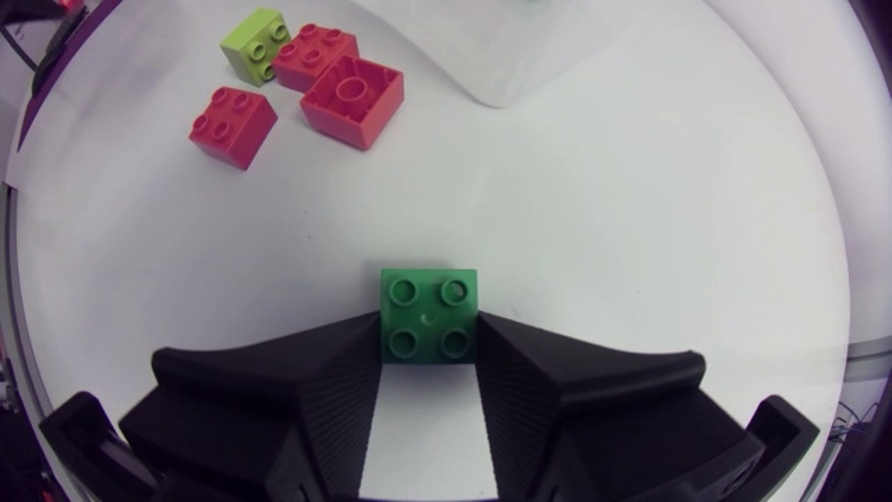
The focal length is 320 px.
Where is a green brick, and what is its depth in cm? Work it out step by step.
Pixel: (428, 297)
Endpoints: (429, 269), (429, 363)
Size in the image = 363 - 269 = 94 px
Physical size: about 3.0 cm
Depth = focal length * physical size / size in the image = 320 * 3.0 / 94 = 10.2 cm
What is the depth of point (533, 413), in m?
0.049
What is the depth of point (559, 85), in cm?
14.9
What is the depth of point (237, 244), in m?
0.120
